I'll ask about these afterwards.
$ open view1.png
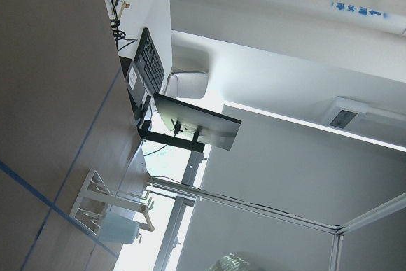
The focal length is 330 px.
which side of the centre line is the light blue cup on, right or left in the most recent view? left
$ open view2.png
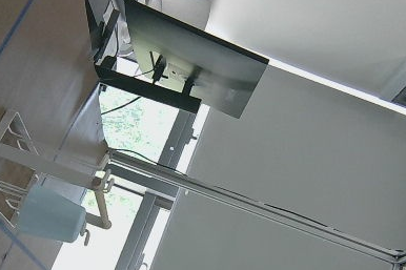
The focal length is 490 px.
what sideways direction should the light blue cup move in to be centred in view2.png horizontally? right
